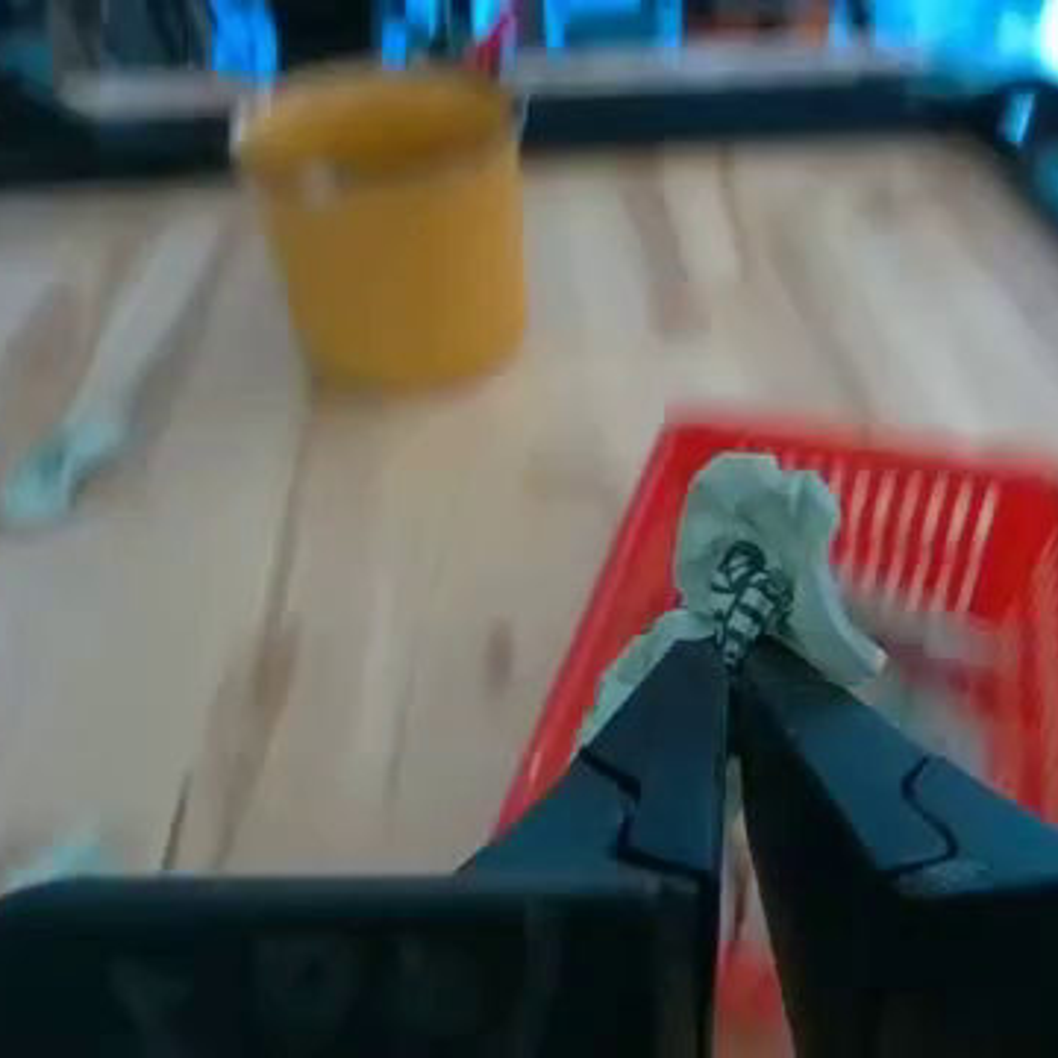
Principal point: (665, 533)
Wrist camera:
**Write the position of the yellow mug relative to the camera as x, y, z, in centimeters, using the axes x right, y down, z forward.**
(-11.4, -15.1, 38.6)

